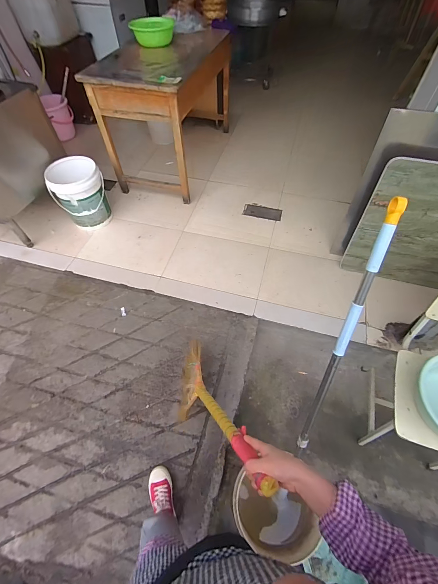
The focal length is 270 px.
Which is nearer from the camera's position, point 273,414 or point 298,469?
point 298,469

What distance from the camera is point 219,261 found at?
175.3 centimetres

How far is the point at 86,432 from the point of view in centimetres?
135.8

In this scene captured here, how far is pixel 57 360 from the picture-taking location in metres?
1.499

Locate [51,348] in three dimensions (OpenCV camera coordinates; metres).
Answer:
(-0.929, 0.316, 1.517)

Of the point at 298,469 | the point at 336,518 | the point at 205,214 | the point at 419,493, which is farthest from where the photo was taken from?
the point at 205,214

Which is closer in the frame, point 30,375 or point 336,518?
point 336,518

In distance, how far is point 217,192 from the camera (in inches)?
85.41

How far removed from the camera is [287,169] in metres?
2.364

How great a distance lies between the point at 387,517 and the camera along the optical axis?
130.0 cm

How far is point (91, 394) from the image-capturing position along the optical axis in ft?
4.677

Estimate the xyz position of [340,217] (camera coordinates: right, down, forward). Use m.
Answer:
(0.807, -0.497, 1.812)

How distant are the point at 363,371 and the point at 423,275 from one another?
67.2cm

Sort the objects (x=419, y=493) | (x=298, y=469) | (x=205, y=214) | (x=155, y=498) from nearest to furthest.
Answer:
(x=298, y=469) → (x=155, y=498) → (x=419, y=493) → (x=205, y=214)

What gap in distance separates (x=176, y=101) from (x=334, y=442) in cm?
201.9

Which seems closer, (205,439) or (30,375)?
(205,439)

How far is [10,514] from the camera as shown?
4.169ft

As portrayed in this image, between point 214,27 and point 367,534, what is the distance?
118.12 inches

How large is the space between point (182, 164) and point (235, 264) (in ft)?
2.497

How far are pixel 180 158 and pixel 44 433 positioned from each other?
1.759m

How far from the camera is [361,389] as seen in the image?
59.59 inches

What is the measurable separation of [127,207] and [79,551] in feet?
6.481

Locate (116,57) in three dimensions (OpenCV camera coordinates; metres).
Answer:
(-0.638, -1.463, 1.706)
